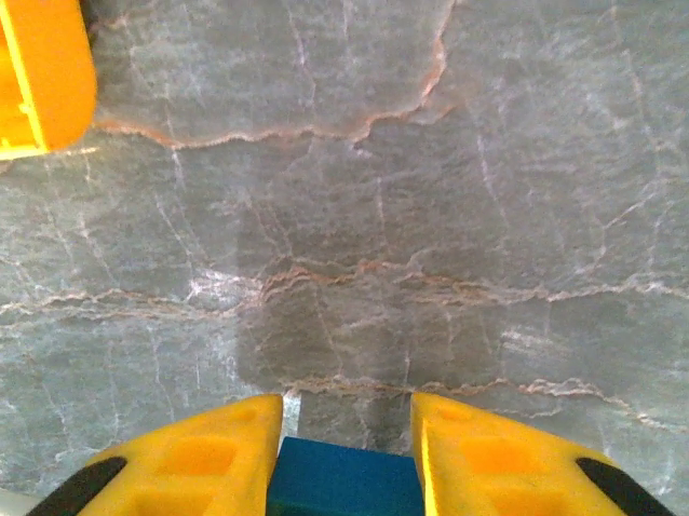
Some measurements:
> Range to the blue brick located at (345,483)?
3.6 inches.
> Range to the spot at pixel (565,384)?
3.8 inches.
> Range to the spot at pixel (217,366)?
4.2 inches.
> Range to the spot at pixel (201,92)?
3.6 inches.
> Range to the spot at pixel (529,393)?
3.9 inches.
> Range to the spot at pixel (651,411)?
3.8 inches.
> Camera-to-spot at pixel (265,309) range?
4.0 inches.
